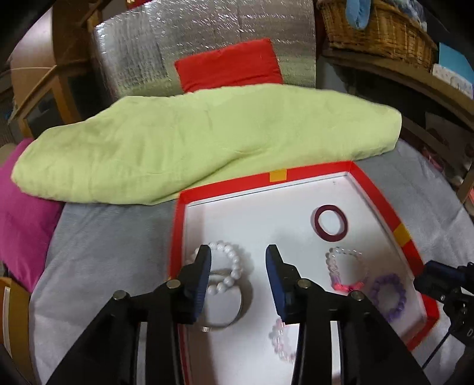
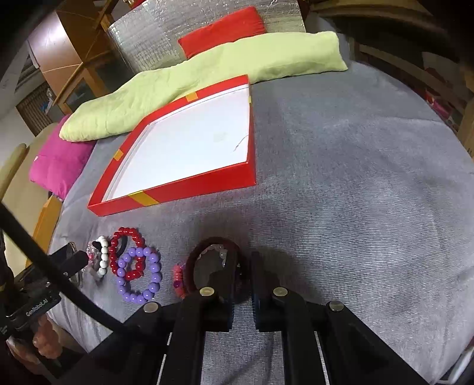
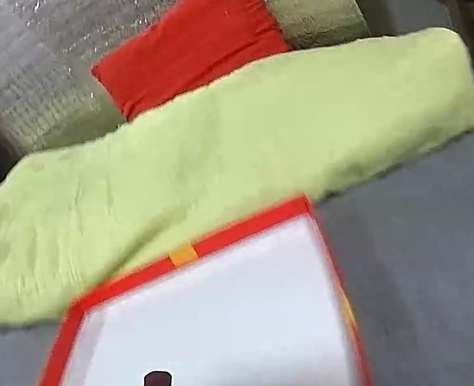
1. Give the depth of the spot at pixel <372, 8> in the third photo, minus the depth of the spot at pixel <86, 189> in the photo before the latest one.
20.6 inches
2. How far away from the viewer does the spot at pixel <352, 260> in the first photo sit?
6.5 inches
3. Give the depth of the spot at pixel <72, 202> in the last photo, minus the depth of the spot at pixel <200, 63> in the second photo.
5.9 inches
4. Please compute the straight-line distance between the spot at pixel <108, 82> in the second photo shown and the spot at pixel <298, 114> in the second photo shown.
43.2 inches
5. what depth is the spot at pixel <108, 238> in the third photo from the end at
9.3 inches
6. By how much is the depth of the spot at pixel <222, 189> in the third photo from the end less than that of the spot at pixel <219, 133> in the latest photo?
8.1 inches
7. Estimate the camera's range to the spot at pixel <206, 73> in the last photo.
32.3 inches
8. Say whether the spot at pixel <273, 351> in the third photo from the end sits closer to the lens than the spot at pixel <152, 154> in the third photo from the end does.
yes
